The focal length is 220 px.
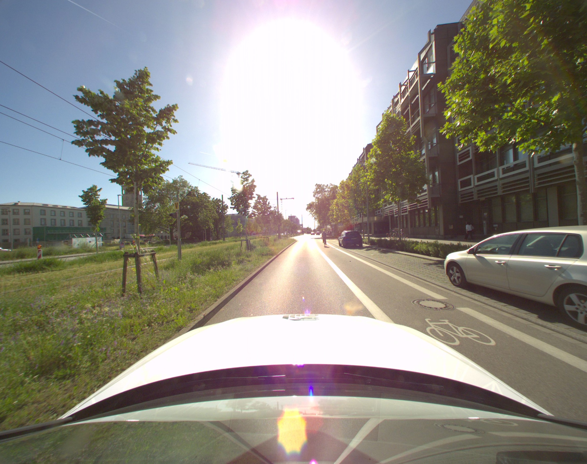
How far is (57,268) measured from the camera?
1167 cm

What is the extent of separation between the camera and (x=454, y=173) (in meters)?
21.2

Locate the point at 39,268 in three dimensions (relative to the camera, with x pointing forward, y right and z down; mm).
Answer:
(10969, -12871, 1871)

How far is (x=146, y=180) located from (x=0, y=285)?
27.2 feet

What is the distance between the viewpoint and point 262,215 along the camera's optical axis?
87.2 ft

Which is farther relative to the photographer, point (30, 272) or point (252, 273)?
point (30, 272)

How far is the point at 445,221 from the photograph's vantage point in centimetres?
2127

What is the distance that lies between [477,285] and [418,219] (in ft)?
78.8

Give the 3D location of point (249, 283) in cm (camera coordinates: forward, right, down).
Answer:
(698, -153, 164)

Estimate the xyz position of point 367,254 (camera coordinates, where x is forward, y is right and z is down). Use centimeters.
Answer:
(1457, 465, 158)

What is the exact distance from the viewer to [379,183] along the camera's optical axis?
15.8 meters

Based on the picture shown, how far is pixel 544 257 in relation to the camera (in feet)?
12.3

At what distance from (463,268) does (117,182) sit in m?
9.28

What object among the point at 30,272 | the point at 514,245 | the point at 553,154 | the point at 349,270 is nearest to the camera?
the point at 514,245

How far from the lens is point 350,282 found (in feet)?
22.1

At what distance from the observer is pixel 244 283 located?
6440 mm

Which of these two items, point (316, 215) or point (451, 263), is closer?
point (451, 263)

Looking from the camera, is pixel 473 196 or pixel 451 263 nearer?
pixel 451 263

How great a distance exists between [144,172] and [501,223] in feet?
78.4

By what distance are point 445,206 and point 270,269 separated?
19.7 metres

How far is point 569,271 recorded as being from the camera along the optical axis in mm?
3358

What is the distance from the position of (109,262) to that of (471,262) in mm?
19211

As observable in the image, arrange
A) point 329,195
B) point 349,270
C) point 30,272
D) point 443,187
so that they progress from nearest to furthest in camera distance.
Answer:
1. point 349,270
2. point 30,272
3. point 443,187
4. point 329,195
